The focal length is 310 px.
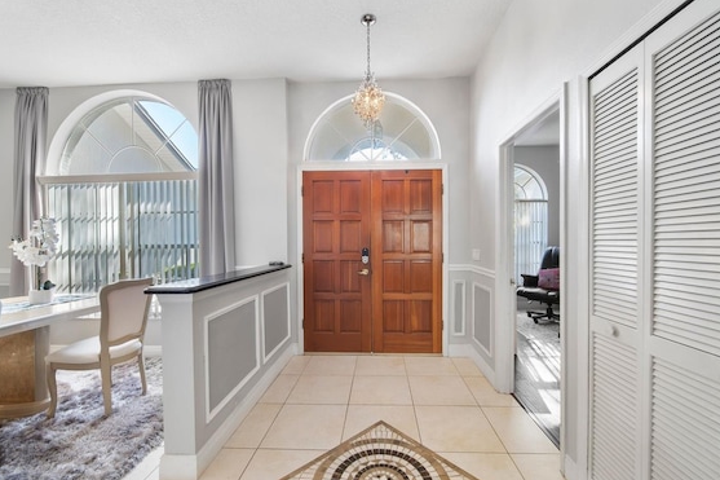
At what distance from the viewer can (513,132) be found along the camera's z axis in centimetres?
245

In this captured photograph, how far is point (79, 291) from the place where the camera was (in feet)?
13.2

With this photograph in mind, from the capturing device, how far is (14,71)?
12.0ft

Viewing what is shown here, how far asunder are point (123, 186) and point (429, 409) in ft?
14.1

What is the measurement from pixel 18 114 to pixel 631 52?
5.98 m

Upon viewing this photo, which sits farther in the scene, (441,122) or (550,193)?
(550,193)

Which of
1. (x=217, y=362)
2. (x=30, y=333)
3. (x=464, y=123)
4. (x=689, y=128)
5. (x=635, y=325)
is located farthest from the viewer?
(x=464, y=123)

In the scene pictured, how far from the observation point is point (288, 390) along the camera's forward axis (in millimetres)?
2806

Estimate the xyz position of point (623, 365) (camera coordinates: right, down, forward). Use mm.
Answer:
(1174, 559, 1334)

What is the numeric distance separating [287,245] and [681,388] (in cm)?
334

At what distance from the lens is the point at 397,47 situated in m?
3.12

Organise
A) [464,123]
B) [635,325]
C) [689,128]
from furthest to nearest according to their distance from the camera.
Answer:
[464,123] > [635,325] > [689,128]

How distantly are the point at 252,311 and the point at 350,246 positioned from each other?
143cm

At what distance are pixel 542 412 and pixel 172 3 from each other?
4.37 metres

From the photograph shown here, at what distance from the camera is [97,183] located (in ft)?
13.2

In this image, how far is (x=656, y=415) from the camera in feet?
3.81

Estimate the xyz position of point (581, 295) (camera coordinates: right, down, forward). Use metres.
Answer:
(1.17, 0.30, 1.61)

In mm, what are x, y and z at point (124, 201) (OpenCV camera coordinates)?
(-2907, -472, 4001)

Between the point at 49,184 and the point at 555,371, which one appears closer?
the point at 555,371

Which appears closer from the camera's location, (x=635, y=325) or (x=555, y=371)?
(x=635, y=325)

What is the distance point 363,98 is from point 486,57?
4.53 feet

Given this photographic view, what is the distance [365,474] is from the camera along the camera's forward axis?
173 centimetres

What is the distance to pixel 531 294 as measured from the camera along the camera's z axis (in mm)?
4792
